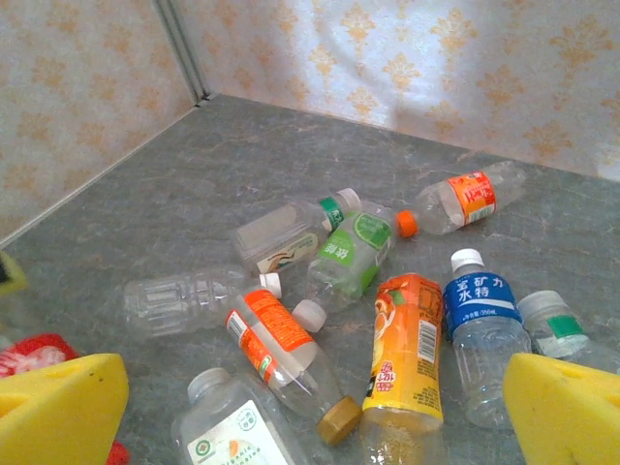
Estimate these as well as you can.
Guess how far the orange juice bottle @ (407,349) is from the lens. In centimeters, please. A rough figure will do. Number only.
31
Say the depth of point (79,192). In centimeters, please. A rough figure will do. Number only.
66
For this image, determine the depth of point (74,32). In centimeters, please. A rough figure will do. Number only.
65
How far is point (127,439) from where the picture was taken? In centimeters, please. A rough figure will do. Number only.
36
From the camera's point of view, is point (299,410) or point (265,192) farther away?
point (265,192)
